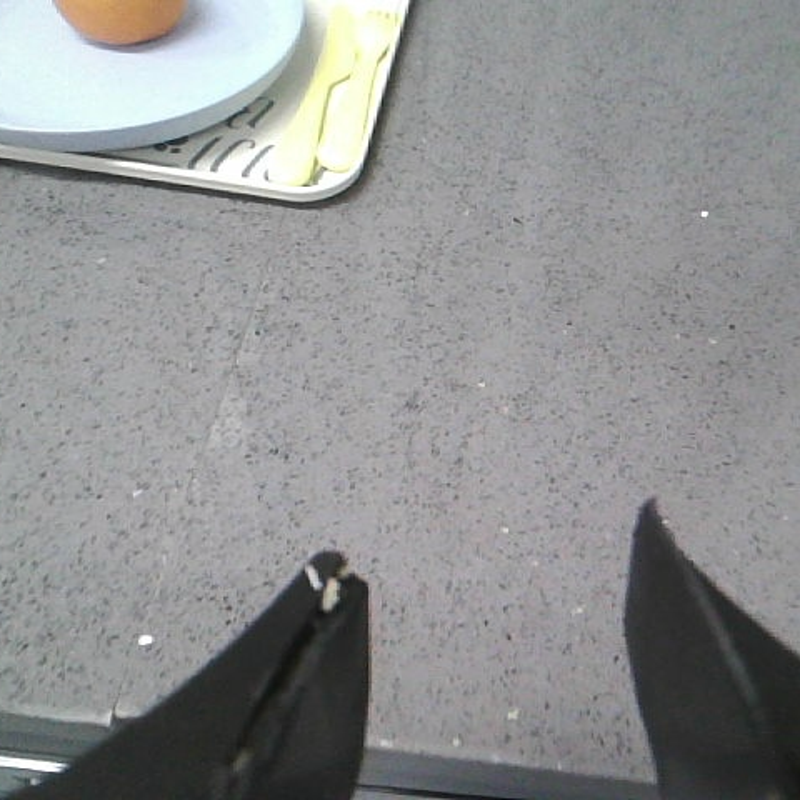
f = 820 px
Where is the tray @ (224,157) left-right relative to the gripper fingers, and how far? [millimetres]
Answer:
Left: 143mm
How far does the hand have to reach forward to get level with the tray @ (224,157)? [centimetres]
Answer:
36.3cm
